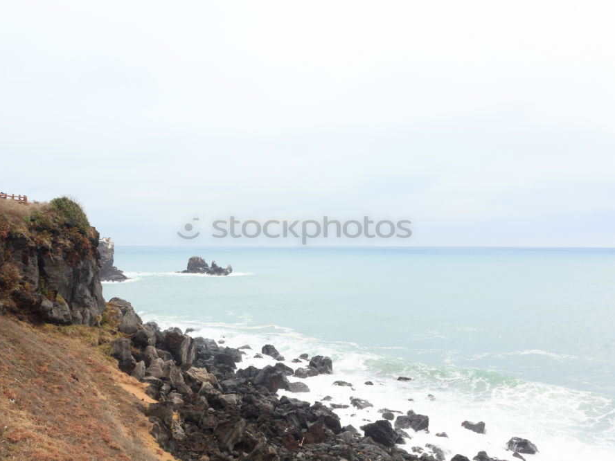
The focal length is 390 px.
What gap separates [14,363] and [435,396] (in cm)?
3441

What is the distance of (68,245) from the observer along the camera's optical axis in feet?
96.8

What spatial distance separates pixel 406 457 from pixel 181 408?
15.2 m

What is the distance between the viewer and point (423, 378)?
42966mm

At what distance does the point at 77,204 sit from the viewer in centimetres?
3239

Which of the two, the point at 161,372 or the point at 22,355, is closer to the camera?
the point at 22,355

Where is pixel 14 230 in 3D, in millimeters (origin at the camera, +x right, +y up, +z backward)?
(-20020, -40, -25591)

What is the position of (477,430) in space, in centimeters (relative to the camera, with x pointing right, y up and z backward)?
(1336, -1582, -3086)

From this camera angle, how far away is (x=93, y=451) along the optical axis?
15.2m

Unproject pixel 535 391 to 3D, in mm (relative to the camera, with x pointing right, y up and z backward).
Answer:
(23108, -16373, -39955)

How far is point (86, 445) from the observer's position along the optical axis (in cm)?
1541

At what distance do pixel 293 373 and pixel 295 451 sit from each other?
1916 cm

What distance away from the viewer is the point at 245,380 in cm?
3540

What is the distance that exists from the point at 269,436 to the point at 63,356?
1349cm

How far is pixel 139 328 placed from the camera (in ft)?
108

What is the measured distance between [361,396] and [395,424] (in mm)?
6083

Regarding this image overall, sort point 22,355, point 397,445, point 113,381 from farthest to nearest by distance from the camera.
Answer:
point 397,445 > point 113,381 > point 22,355

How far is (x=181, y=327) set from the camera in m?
63.0

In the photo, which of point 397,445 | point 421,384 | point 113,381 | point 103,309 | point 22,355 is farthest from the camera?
point 421,384

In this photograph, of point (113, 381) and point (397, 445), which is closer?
point (113, 381)

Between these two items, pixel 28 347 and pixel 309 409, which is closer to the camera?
pixel 28 347

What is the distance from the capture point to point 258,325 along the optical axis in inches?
2642

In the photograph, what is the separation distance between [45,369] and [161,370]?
33.0ft
